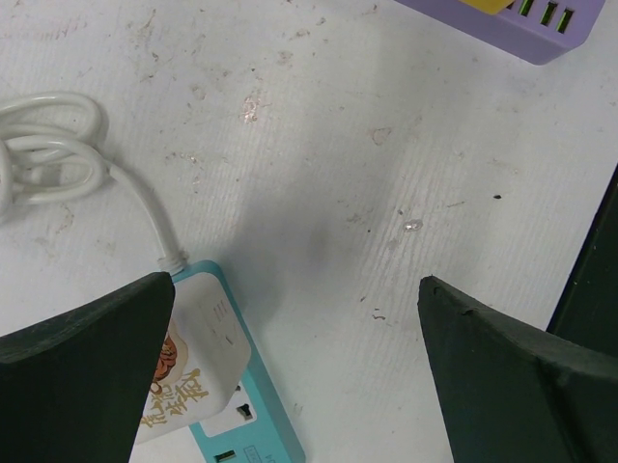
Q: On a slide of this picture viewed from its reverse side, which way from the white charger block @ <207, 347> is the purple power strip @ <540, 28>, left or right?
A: left
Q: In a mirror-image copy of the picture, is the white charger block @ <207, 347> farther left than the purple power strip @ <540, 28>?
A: no
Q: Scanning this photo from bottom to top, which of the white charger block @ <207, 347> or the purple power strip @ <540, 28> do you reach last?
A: the purple power strip
